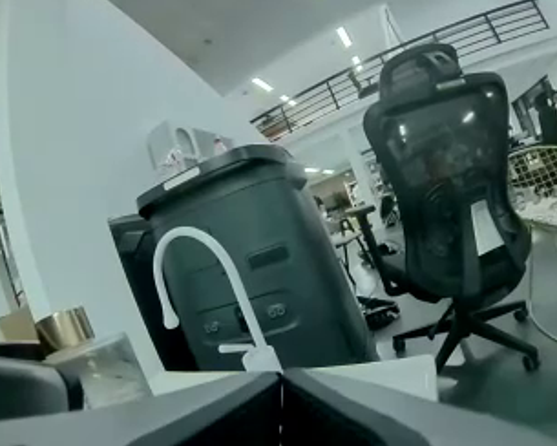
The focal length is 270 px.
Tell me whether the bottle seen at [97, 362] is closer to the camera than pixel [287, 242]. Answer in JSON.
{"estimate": true}
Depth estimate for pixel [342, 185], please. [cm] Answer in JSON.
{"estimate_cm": 523.7}
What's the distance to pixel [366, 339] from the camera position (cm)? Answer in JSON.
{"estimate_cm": 91.7}
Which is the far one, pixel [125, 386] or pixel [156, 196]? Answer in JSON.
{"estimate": "pixel [156, 196]"}
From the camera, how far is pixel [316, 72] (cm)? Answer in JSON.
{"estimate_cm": 566.2}
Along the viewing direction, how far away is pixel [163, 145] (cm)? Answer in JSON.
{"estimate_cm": 210.2}
